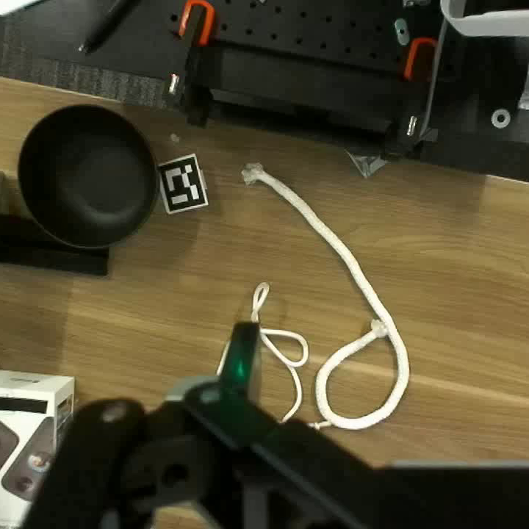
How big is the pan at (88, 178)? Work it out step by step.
Actual size ≈ 22.7 cm
Edges: (52, 267), (113, 112)
Size in the image = √((113 − 52)² + (267 − 112)²) = 167 px
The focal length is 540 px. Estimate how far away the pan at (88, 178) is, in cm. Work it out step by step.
Depth = focal length × actual size / size in the image = 540 × 22.7 / 167 = 73.4 cm
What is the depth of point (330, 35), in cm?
54.1
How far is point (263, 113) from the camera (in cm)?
67.8
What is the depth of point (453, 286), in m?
0.721
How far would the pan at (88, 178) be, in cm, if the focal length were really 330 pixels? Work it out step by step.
Depth = focal length × actual size / size in the image = 330 × 22.7 / 167 = 44.9 cm
